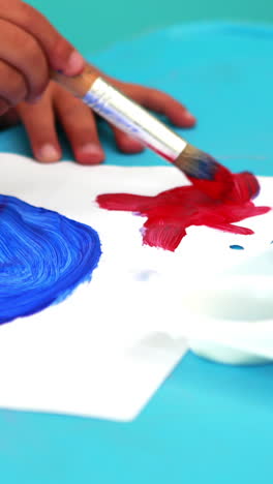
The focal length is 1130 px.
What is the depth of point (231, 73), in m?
0.619
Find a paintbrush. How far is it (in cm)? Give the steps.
Position in the image: (143, 126)
Opposite edges: (54, 72), (230, 184)
Size in pixels = √((230 - 54)² + (184 - 72)²) = 209 px
Actual size ≈ 8.5 cm
Depth = focal length · actual size / size in pixels = 1130 · 8.5 / 209 = 46.0 cm
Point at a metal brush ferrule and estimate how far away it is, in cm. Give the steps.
Position in the image: (133, 120)
Opposite edges: (89, 89), (180, 152)
Size in pixels = √((180 - 89)² + (152 - 89)²) = 111 px
Actual size ≈ 4.5 cm
Depth = focal length · actual size / size in pixels = 1130 · 4.5 / 111 = 45.8 cm
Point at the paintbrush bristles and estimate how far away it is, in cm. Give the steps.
Position in the image: (196, 163)
Opposite edges: (178, 156), (216, 172)
Size in pixels = √((216 - 178)² + (172 - 156)²) = 41 px
Actual size ≈ 1.7 cm
Depth = focal length · actual size / size in pixels = 1130 · 1.7 / 41 = 46.9 cm
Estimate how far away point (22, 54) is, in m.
0.438
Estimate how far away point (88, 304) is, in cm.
39.0
